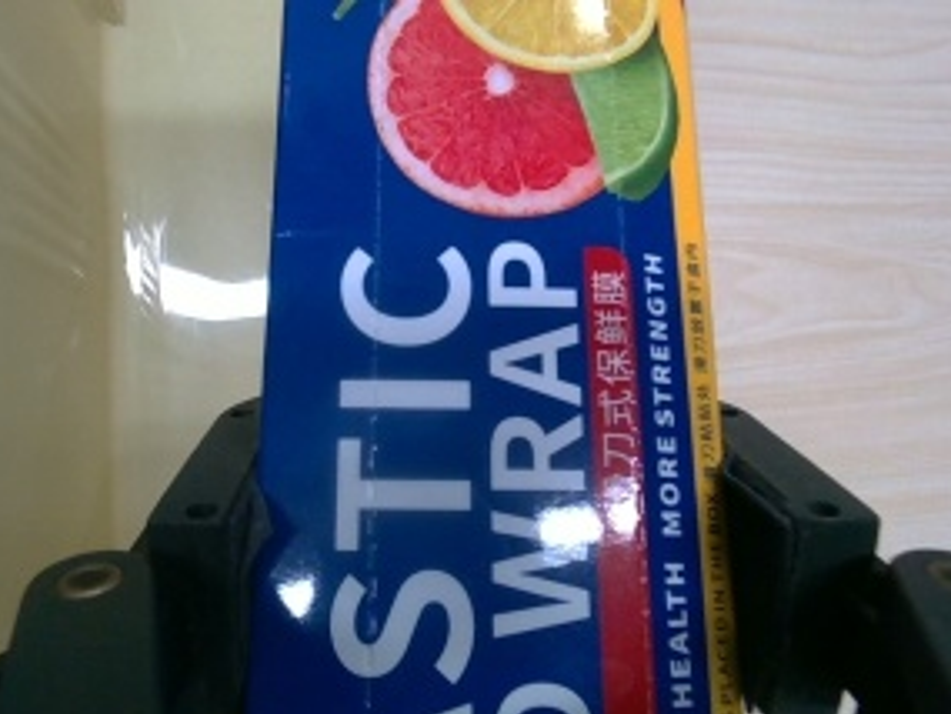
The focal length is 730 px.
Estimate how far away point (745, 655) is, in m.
0.080
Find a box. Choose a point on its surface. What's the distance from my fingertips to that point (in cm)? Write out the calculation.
Where the fingertips would meet: at (465, 448), depth ≈ 11.4 cm
Box: at (495, 625), depth ≈ 7.9 cm
Forward = object depth − fingertip depth = 7.9 − 11.4 = -3.5 cm
Right of the fingertips ≈ 0.0 cm
Down from the fingertips ≈ 1.7 cm
Straight-line distance = √(forward² + right² + down²) = √((-3.5)² + 0.0² + 1.7²) = 3.9 cm
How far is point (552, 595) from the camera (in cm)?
8.0
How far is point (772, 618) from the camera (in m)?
0.076
